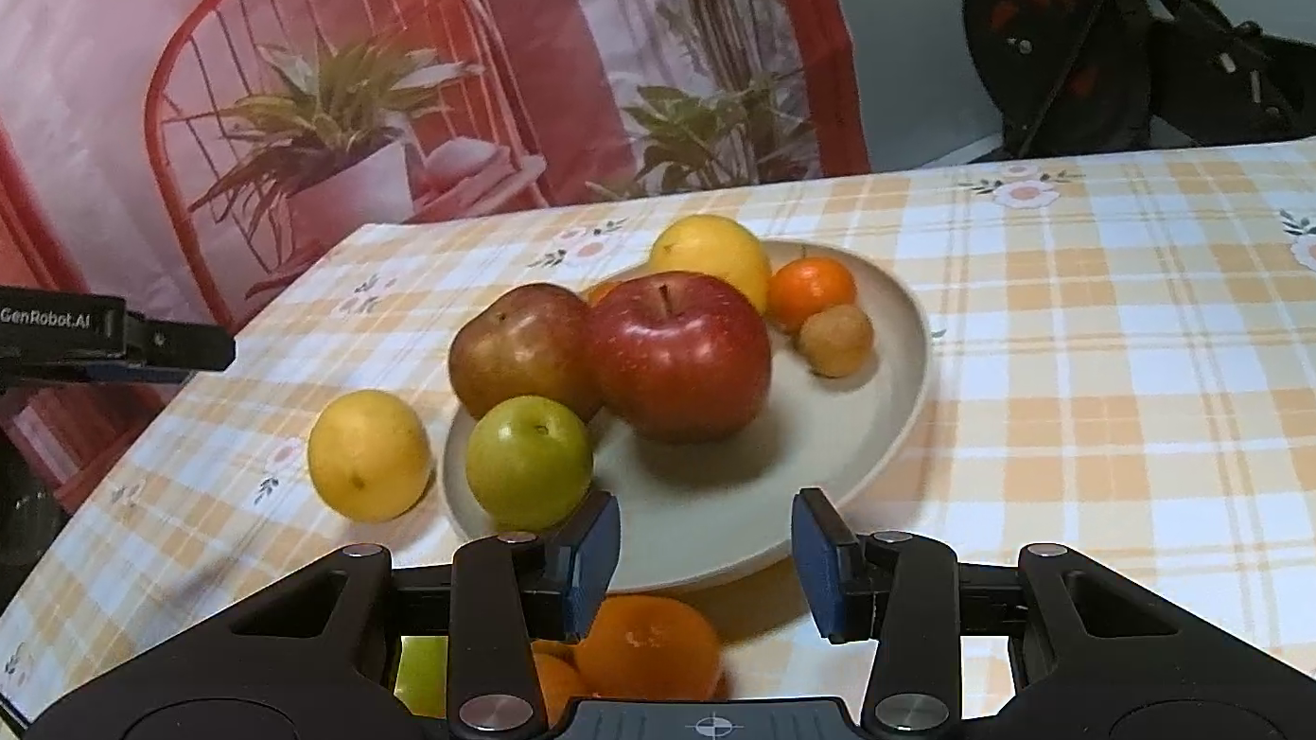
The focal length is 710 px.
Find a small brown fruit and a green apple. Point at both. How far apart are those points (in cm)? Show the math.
Small brown fruit: pixel (835, 342), depth ≈ 26.6 cm
Green apple: pixel (528, 462), depth ≈ 22.5 cm
Gap across the image ≈ 11.5 cm
Depth gap = 26.6 - 22.5 = 4.1 cm
Straight-line distance = sqrt(gap across the image^2 + depth gap^2) = sqrt(11.5^2 + 4.1^2) = 12.2 cm
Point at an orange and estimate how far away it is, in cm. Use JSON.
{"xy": [649, 654], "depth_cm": 17.0}
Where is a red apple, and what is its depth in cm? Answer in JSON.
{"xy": [682, 353], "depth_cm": 23.4}
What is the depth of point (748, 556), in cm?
18.9
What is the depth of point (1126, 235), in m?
0.300
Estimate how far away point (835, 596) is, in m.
0.098
